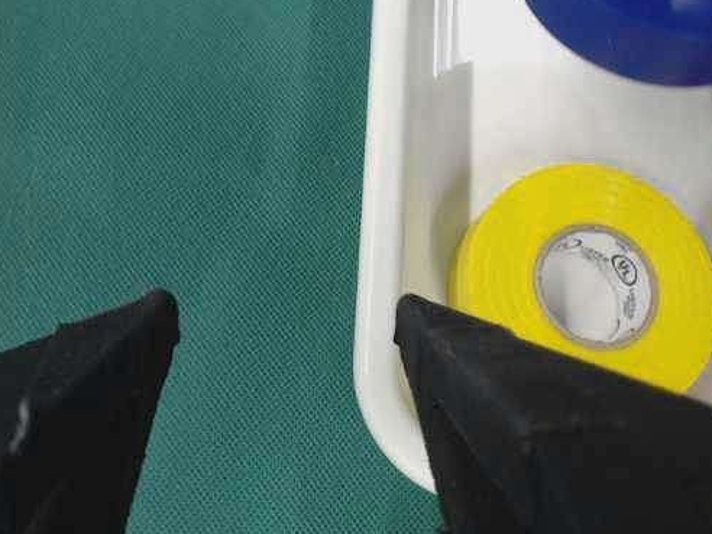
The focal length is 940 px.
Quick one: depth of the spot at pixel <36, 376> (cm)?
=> Around 10.2 cm.
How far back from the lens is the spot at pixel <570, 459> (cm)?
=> Around 8.6 cm.
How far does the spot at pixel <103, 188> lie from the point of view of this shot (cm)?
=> Around 26.5 cm.
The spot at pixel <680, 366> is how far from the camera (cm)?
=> Around 26.2 cm.
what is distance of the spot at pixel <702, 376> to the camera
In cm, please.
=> Around 28.4 cm.
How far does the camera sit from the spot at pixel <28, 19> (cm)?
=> Around 27.6 cm.
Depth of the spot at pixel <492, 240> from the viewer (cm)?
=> Around 26.2 cm.
